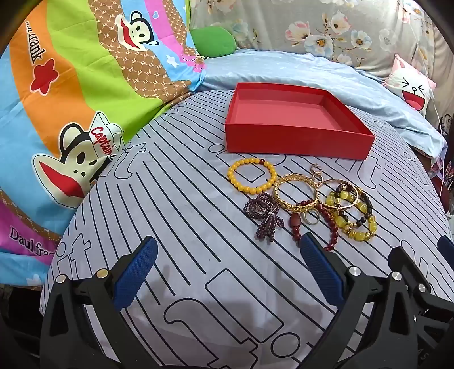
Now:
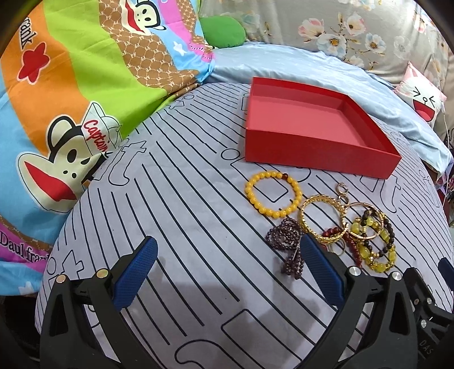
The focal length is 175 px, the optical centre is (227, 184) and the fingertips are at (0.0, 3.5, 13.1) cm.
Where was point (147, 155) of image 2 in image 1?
[147, 154]
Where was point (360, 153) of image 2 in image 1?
[332, 136]
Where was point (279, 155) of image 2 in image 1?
[257, 145]
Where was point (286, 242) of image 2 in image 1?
[260, 210]
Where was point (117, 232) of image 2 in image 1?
[122, 216]
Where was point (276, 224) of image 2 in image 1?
[253, 198]
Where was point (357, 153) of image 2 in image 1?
[329, 136]
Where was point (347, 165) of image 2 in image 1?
[321, 149]
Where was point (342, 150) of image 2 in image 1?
[313, 134]
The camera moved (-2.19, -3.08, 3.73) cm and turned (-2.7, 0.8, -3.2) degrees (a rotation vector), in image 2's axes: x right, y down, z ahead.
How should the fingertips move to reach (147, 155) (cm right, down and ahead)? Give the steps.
In image 1: (147, 154)
Lens distortion: too large to triangulate
Estimated depth ≈ 23.7 cm
Right of the camera ≈ -11.7 cm
Down from the camera ≈ -4.2 cm
Offset = (right, down, depth) - fingertips = (-11.7, -4.2, 23.7) - (0.0, 3.5, 13.1) = (-11.7, -7.7, 10.6) cm
Would the fingertips close on that exact spot? no
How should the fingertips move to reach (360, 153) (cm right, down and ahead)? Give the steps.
In image 1: (332, 136)
Lens distortion: too large to triangulate
Estimated depth ≈ 17.3 cm
Right of the camera ≈ 17.1 cm
Down from the camera ≈ -3.9 cm
Offset = (right, down, depth) - fingertips = (17.1, -3.9, 17.3) - (0.0, 3.5, 13.1) = (17.1, -7.4, 4.2) cm
Would the fingertips close on that exact spot? no
